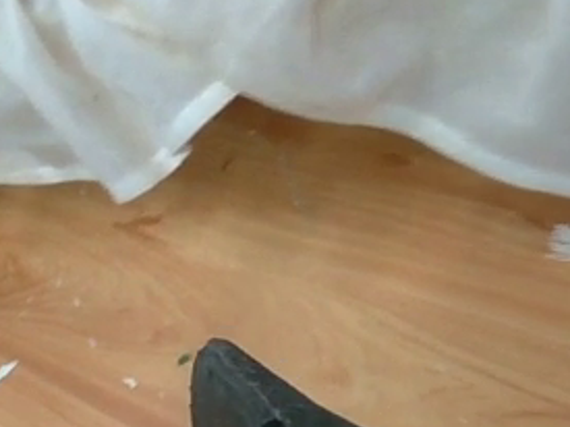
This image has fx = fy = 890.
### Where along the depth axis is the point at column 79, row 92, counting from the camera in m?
Approximately 0.298 metres

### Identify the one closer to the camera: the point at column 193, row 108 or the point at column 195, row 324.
The point at column 193, row 108

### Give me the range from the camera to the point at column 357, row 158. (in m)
Approximately 0.380 metres

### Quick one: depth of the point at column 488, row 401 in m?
Approximately 0.333 metres

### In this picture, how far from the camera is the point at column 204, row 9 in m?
Approximately 0.245 metres

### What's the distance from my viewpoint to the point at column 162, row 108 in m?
Approximately 0.273 metres

